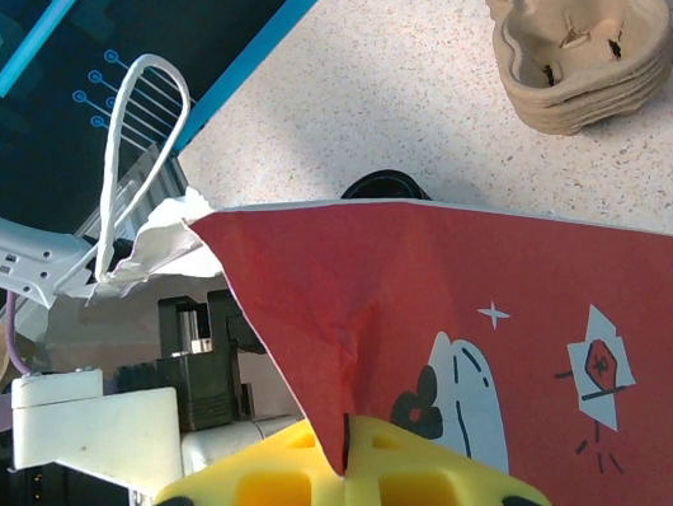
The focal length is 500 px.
### depth from camera for the spot at pixel (321, 71)
[inches] Roughly is fine. Use a full sentence.
From the lens, the spot at pixel (321, 71) is about 24 inches away.

### depth from camera for the spot at pixel (438, 146)
[inches] Roughly is fine. Use a full sentence.
From the lens, the spot at pixel (438, 146) is about 19 inches away.

### depth from camera for the spot at pixel (81, 75)
[inches] Roughly is fine. Use a full sentence.
From the lens, the spot at pixel (81, 75) is about 27 inches away.

### depth from camera for the spot at pixel (300, 68)
[inches] Roughly is fine. Use a full sentence.
From the lens, the spot at pixel (300, 68) is about 25 inches away.

### depth from camera for the spot at pixel (172, 312)
[inches] Roughly is fine. Use a full sentence.
From the lens, the spot at pixel (172, 312) is about 6 inches away.

### depth from camera for the spot at pixel (217, 247)
[inches] Roughly is fine. Use a full sentence.
From the lens, the spot at pixel (217, 247) is about 3 inches away.

